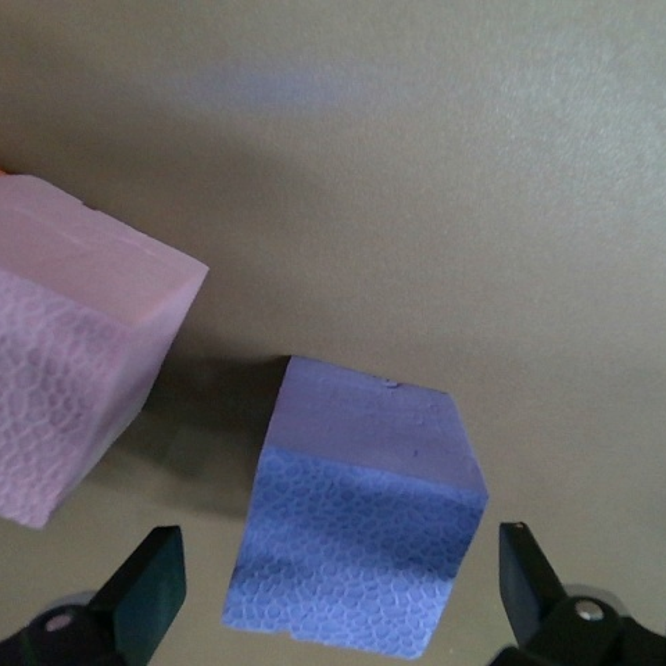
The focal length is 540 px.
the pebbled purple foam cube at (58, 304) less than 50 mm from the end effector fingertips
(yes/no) no
